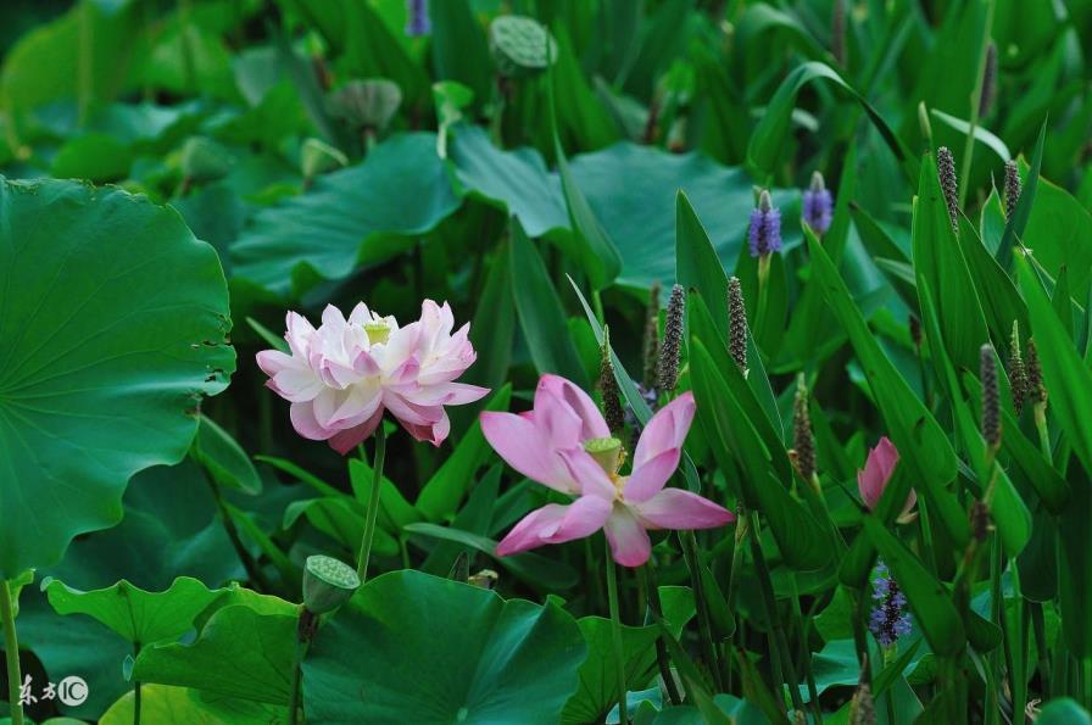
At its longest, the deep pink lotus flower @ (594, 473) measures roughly 19 centimeters.
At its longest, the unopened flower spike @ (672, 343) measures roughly 8 centimeters.
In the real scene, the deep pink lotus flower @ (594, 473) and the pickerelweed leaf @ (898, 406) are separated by 23 centimeters, point to point.
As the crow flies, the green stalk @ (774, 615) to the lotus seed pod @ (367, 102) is 125 centimeters.
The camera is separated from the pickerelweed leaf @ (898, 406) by 145 centimeters.
